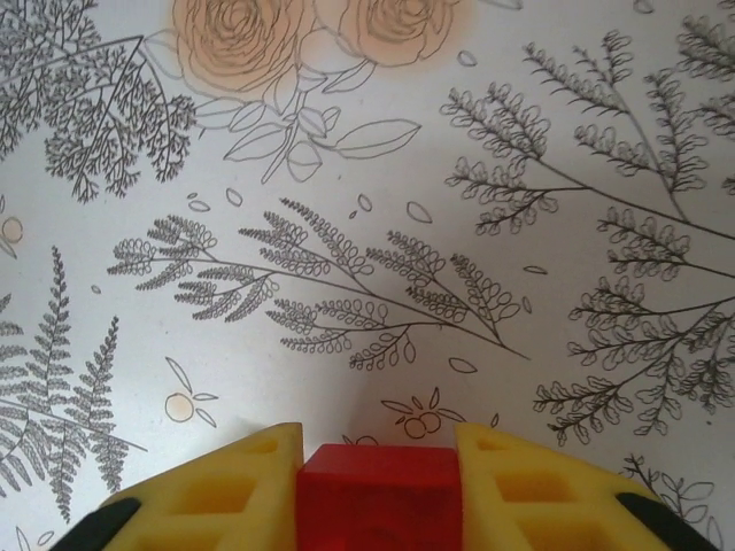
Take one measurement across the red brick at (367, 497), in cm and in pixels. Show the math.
Actual span ≈ 3.1 cm
Endpoints: (296, 497), (461, 497)
Span in the image = 461 - 296 = 165 px
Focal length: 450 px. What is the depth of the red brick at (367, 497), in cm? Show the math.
Depth = focal length × actual span / span in the image = 450 × 3.1 / 165 = 8.5 cm
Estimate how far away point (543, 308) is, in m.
0.100
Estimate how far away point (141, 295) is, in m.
0.122
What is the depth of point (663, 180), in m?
0.095
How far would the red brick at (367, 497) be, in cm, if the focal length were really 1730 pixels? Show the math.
Depth = focal length × actual span / span in the image = 1730 × 3.1 / 165 = 32.5 cm
